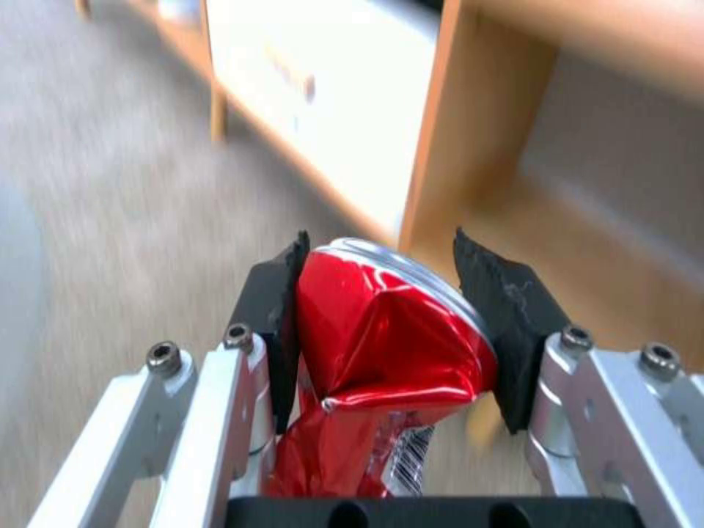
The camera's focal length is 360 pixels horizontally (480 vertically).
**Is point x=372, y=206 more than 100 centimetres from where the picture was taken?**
nope

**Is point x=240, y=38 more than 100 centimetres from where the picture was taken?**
nope

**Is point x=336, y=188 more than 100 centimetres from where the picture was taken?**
nope

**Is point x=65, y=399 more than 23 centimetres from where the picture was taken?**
yep

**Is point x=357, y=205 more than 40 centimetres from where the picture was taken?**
yep

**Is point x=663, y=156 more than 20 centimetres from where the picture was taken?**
yep

